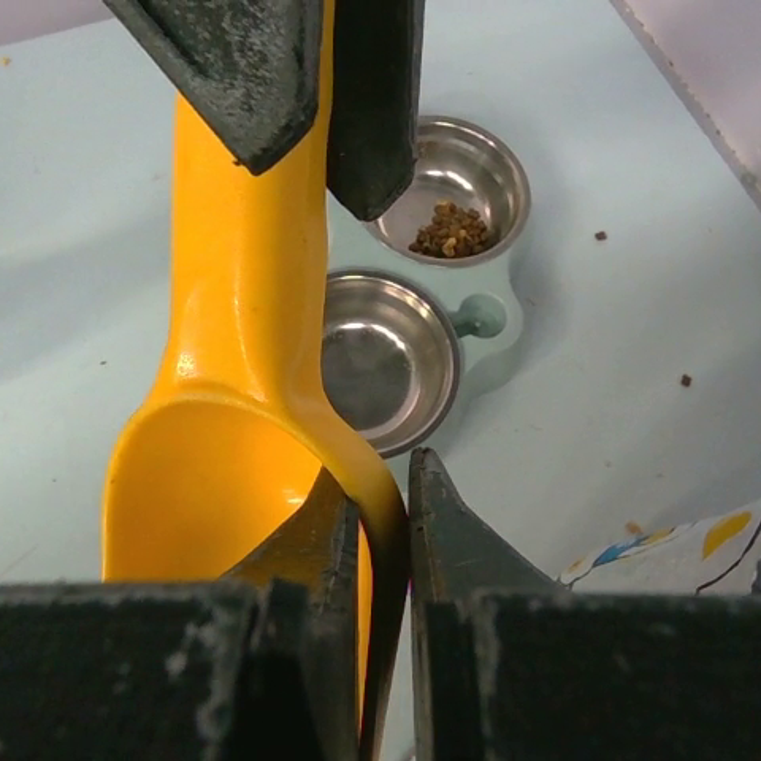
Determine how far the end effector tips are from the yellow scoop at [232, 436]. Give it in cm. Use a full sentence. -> The yellow scoop at [232, 436] sits 4.1 cm from the gripper's fingertips.
